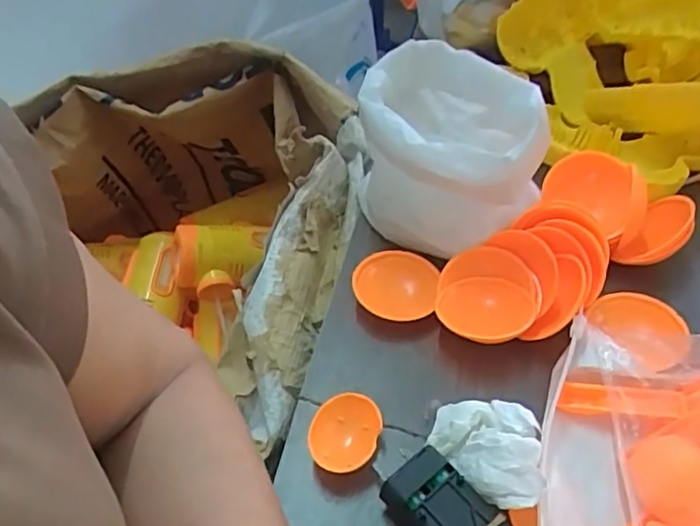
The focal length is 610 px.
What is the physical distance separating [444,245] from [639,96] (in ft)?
0.67

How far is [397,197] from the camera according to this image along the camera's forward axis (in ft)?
1.27

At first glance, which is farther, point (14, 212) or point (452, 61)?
point (452, 61)

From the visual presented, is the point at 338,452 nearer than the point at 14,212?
No

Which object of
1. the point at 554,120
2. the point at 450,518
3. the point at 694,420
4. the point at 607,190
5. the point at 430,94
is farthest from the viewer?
the point at 554,120

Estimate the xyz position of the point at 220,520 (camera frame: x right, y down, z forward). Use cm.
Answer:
(-5.0, 9.9, 23.5)

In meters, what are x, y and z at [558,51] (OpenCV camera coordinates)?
(0.186, -0.188, 0.548)

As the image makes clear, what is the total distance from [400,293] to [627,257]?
0.15 metres

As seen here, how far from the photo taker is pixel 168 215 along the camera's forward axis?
74.9 centimetres

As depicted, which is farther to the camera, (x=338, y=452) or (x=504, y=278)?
(x=504, y=278)

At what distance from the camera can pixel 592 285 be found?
341 millimetres

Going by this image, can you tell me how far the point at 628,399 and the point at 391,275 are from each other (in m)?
0.15

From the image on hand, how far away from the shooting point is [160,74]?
0.56m

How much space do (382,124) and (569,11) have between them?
11.11 inches

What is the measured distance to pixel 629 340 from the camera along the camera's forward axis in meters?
0.33

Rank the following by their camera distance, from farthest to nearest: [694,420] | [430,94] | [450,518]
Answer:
1. [430,94]
2. [694,420]
3. [450,518]

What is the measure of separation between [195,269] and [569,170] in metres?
0.33

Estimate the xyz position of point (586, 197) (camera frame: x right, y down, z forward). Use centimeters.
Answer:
(14.7, -4.1, 38.2)

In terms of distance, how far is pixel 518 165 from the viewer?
0.33 m

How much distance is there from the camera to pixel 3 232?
20.1cm

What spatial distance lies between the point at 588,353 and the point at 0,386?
0.28 metres

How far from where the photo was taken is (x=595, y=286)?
1.124 feet

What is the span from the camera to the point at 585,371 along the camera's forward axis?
32.6 cm
